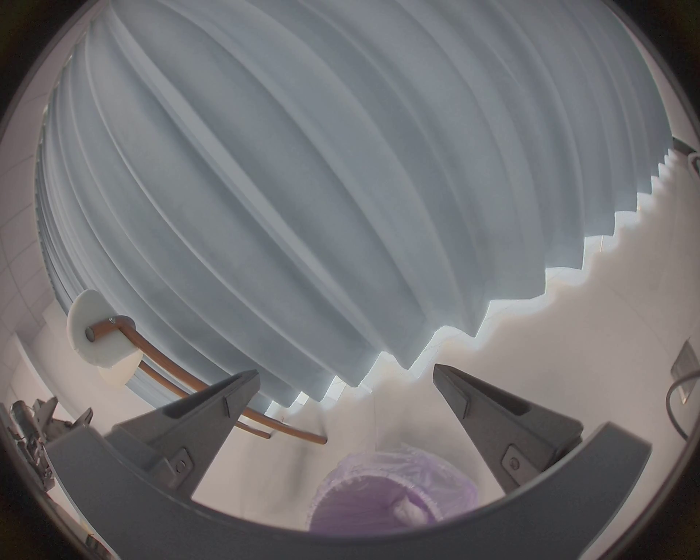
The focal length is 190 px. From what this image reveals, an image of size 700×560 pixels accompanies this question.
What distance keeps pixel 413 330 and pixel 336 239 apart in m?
0.34

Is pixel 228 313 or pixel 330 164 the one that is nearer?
pixel 330 164

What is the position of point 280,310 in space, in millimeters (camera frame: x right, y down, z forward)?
(-168, 72, 444)

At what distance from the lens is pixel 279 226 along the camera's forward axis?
315 mm

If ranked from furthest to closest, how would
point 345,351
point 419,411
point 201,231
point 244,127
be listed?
point 345,351, point 419,411, point 201,231, point 244,127

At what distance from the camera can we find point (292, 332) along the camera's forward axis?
1.521ft

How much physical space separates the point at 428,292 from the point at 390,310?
0.12m

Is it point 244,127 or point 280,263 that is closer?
point 244,127

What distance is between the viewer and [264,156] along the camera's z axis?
27.6 cm

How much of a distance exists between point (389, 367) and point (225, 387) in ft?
2.03

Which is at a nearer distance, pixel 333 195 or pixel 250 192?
pixel 250 192

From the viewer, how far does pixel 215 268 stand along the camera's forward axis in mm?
362

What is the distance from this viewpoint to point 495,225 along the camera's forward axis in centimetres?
33.6

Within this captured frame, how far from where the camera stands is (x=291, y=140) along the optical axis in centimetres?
28.9

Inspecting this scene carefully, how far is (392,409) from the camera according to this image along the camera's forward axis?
478mm

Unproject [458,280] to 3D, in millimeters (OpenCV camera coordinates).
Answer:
(236, -2, 371)

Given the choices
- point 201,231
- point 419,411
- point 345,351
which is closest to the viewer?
point 201,231

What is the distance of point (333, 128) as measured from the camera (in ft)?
0.88

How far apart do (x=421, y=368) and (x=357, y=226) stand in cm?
45.5

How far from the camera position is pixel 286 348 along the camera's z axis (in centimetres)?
56.7

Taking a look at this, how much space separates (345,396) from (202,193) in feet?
2.44

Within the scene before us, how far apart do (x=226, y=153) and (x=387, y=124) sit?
0.862 feet

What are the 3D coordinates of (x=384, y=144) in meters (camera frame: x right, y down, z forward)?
(0.053, -0.205, 0.242)
